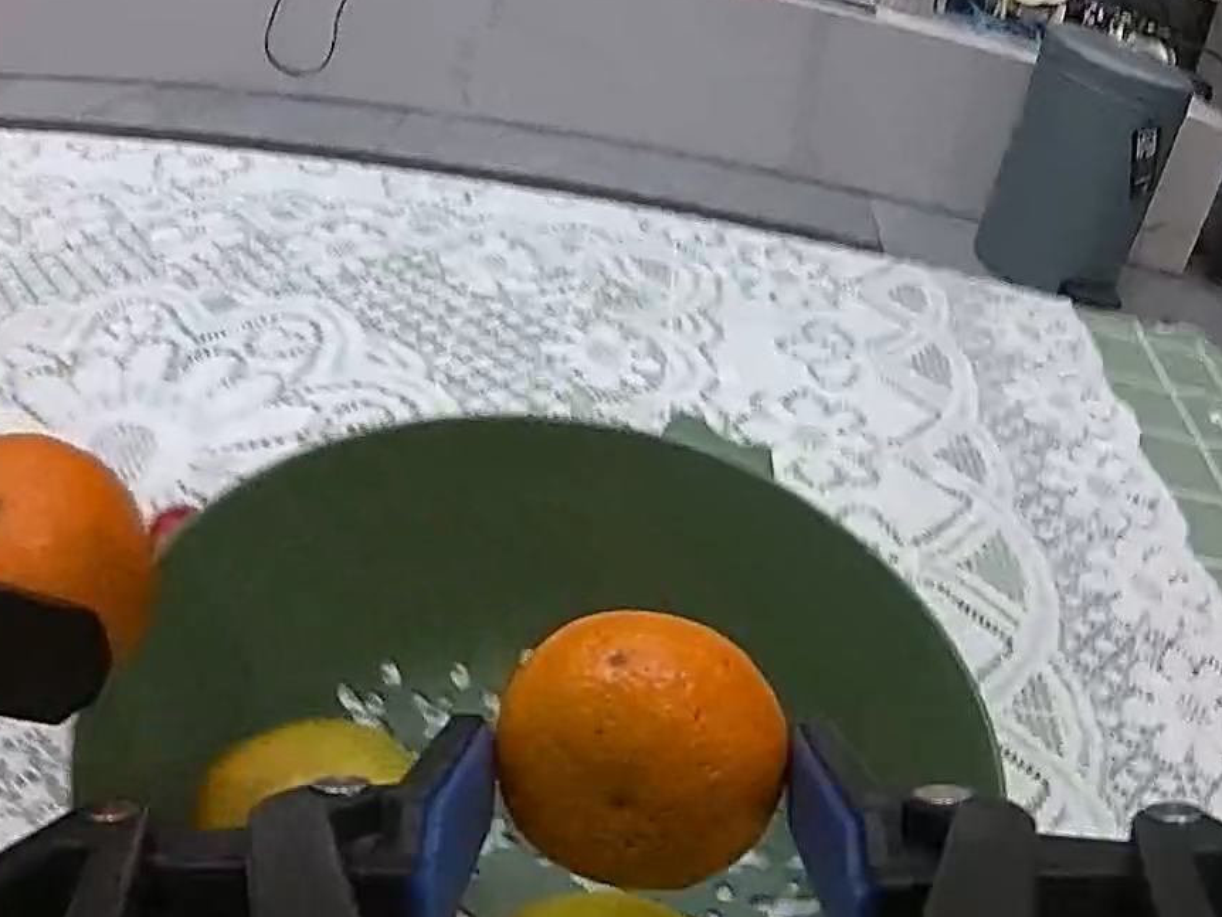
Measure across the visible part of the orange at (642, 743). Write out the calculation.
True span: about 3.9 cm
Endpoints: (642, 612), (642, 887)
Span in the image = 887 - 612 = 275 px
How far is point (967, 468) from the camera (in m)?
0.451
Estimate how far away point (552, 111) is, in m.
1.702
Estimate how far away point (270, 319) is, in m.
0.450
